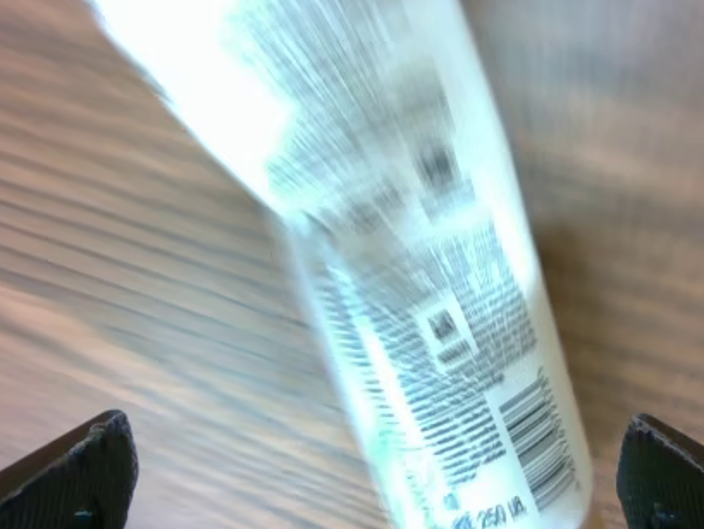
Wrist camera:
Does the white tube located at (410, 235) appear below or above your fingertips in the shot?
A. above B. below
A. above

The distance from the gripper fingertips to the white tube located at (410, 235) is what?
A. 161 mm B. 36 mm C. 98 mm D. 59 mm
B. 36 mm

